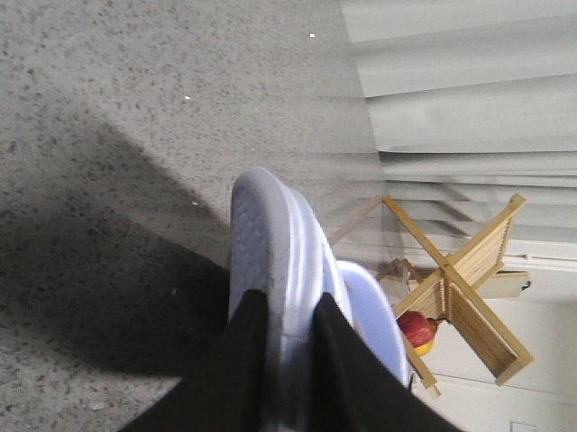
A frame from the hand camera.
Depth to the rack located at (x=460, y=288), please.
83.8 cm
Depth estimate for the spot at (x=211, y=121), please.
27.9 cm
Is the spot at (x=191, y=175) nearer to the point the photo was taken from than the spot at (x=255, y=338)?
no
